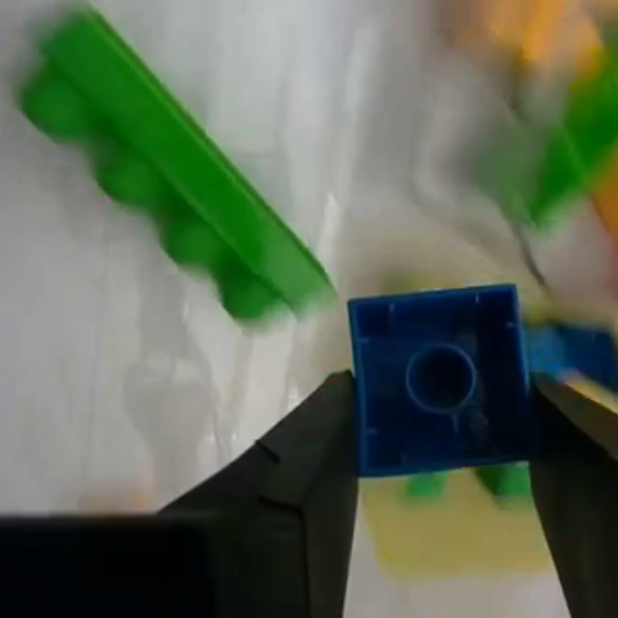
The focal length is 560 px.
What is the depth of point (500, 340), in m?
0.102
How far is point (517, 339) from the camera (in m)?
0.100
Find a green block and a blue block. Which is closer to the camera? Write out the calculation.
Green block: at (98, 102), depth ≈ 17.8 cm
Blue block: at (438, 345), depth ≈ 9.6 cm
Depths: 9.6 < 17.8
Closer: blue block
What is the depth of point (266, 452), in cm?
7.2
